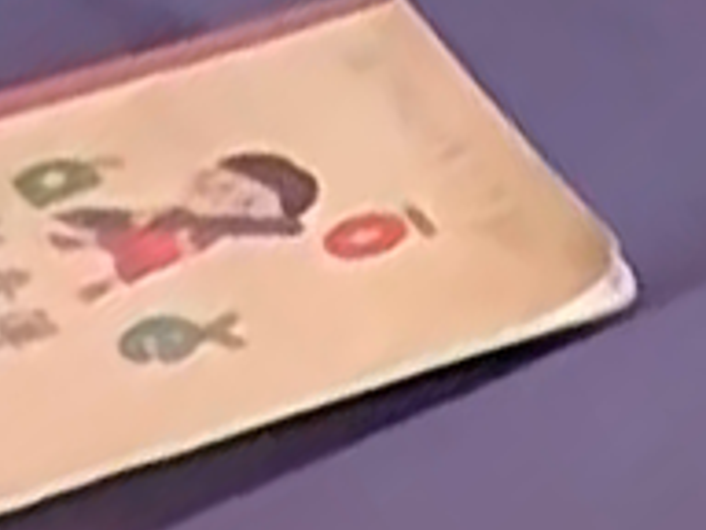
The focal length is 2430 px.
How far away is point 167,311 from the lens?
0.557 metres

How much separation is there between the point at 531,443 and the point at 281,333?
7.4cm

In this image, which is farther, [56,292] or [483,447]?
[56,292]

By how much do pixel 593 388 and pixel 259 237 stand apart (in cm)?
10.2

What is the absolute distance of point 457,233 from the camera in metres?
0.573

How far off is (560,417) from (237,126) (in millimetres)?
143

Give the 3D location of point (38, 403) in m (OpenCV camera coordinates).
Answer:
(-0.070, 0.031, 0.539)

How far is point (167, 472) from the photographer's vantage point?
51.8 cm

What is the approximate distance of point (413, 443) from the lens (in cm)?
50.8

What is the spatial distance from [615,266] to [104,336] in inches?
4.61

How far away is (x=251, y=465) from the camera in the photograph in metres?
0.514

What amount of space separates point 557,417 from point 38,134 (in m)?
0.171

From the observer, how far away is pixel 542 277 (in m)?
0.549

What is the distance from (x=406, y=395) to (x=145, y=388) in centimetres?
5.9

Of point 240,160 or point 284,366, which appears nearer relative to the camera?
point 284,366

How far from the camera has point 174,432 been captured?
528 mm

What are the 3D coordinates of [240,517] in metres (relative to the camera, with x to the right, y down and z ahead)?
(-0.023, 0.051, 0.493)

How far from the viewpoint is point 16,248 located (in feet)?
1.890

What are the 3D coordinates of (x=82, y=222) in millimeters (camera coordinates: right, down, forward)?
(-64, -10, 582)

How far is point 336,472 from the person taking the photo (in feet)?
1.645
